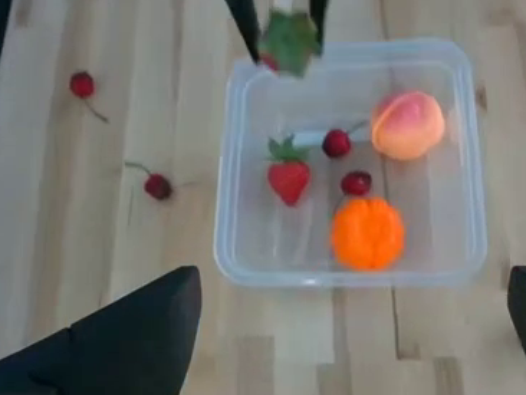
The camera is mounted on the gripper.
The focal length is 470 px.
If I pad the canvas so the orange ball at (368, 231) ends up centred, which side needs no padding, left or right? Left
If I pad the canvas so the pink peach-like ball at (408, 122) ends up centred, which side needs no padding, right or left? Left
